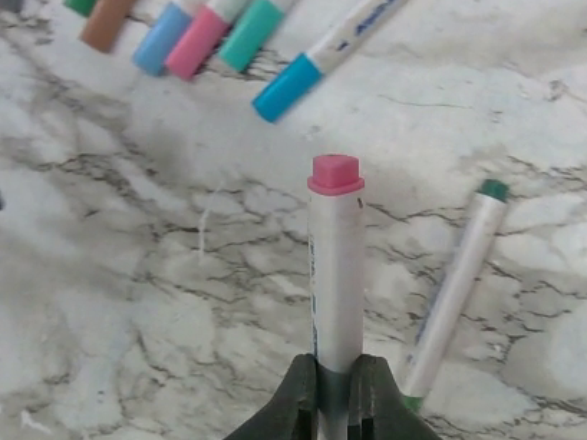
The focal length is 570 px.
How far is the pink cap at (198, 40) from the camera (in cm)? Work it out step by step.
True size: about 3.0 cm
Edges: (176, 75), (216, 14)
Size in the image = sqrt((216 - 176)^2 + (75 - 14)^2) = 73 px
Depth = focal length * true size / size in the image = 570 * 3.0 / 73 = 23.4 cm
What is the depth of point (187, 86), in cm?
24.6
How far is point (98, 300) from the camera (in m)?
0.266
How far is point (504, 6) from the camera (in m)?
0.218
